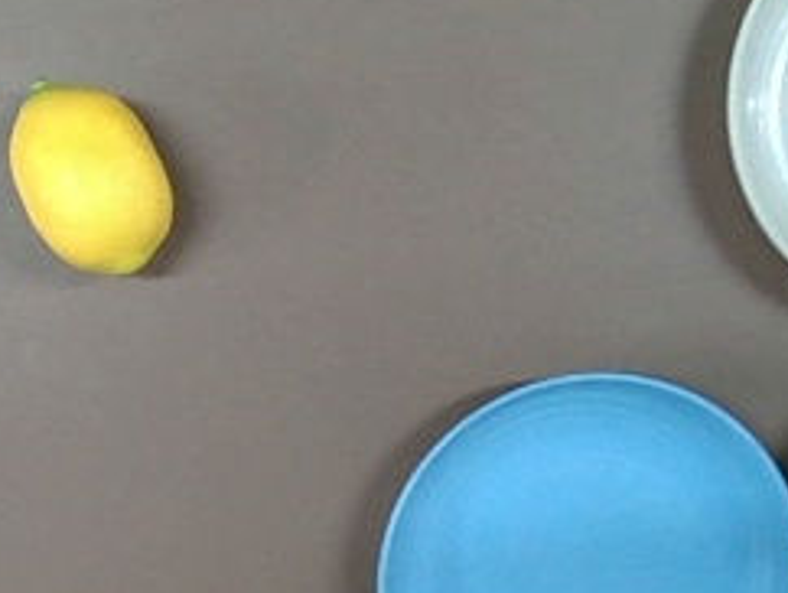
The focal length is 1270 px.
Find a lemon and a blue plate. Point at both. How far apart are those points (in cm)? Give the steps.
Lemon: at (92, 187), depth ≈ 51.8 cm
Blue plate: at (591, 578), depth ≈ 60.3 cm
Offset across the image ≈ 28.5 cm
Depth offset = 60.3 - 51.8 = 8.5 cm
Distance = √(offset across the image² + depth offset²) = √(28.5² + 8.5²) = 29.7 cm
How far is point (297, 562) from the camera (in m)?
0.61
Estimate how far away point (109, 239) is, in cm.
53.0
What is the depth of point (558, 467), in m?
0.59
